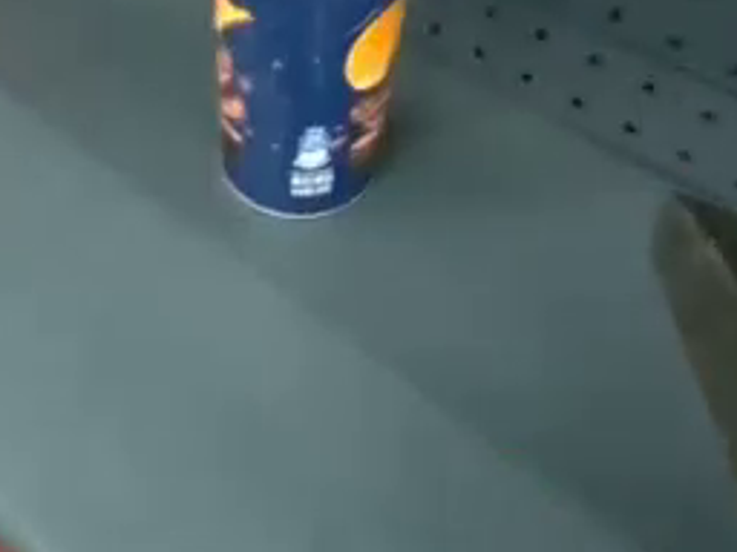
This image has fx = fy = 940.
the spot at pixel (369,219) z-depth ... 39.9cm
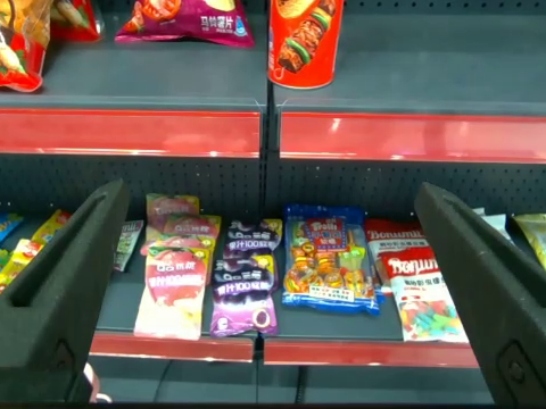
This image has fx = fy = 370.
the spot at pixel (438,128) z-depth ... 32.3cm
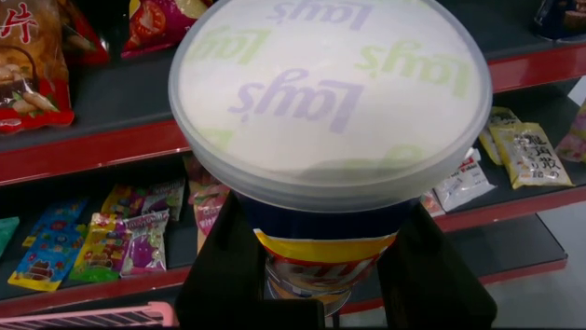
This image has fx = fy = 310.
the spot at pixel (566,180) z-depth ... 70.3cm
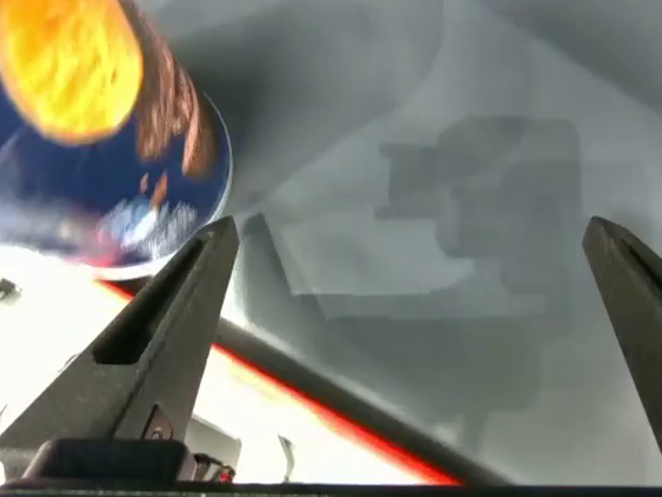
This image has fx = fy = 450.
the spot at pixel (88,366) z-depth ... 8.0cm
